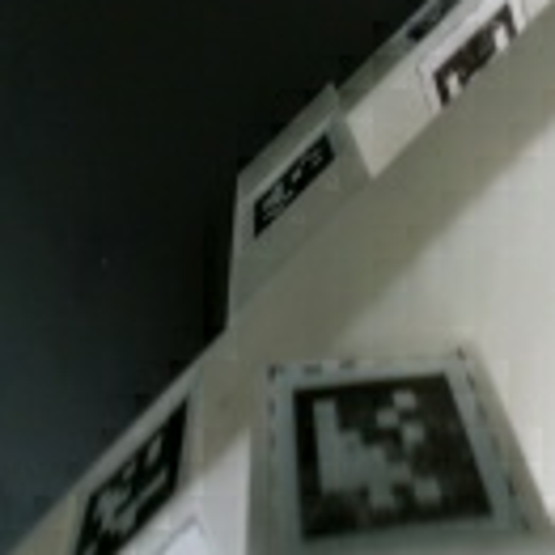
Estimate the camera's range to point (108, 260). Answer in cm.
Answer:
About 19.2 cm
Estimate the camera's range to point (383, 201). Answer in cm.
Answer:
About 11.1 cm
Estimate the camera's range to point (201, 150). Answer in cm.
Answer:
About 18.8 cm
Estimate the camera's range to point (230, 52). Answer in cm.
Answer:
About 18.4 cm
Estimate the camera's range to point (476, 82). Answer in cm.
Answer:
About 11.4 cm
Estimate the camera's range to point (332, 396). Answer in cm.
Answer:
About 8.1 cm
